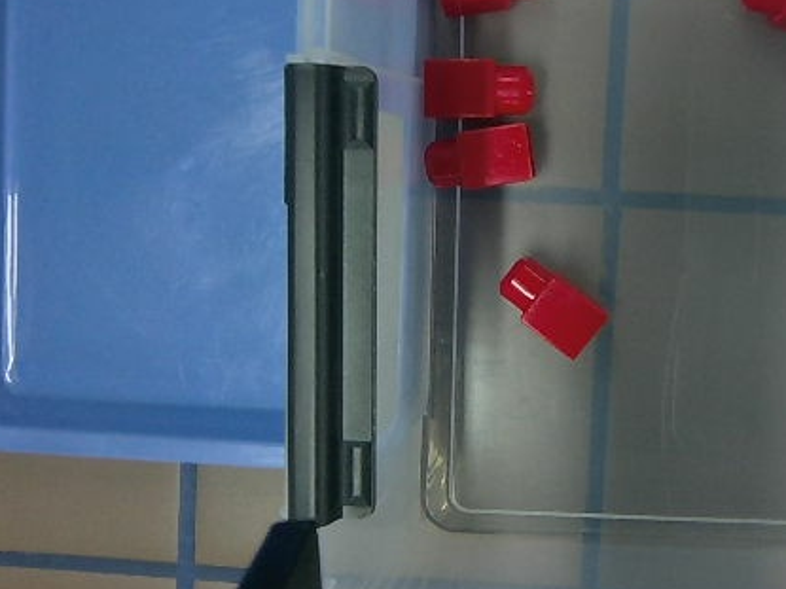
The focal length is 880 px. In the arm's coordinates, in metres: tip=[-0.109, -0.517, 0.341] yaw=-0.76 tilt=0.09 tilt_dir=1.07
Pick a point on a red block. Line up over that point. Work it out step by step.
Red block: at (557, 311)
Spot straight below the gripper: (557, 313)
Gap right in the image ≈ 0.000 m
Gap up in the image ≈ 0.001 m
Image right, in the arm's axes = (cos(yaw), sin(yaw)) = (cos(-0.76), sin(-0.76)) = (0.725, -0.689)
Image up, in the arm's axes = (-sin(yaw), cos(yaw)) = (0.689, 0.725)
Move = gap right × image right + gap up × image up = 0.000 × (0.725, -0.689) + 0.001 × (0.689, 0.725) = (0.001, 0.001) m
Target = tip + move = (-0.109, -0.517) + (0.001, 0.001) = (-0.108, -0.516) m
Distance to move = √(0.001² + 0.001²) = 0.001 m
Already lined up (within 0.02 m)? 0.001 < 0.02, so yes
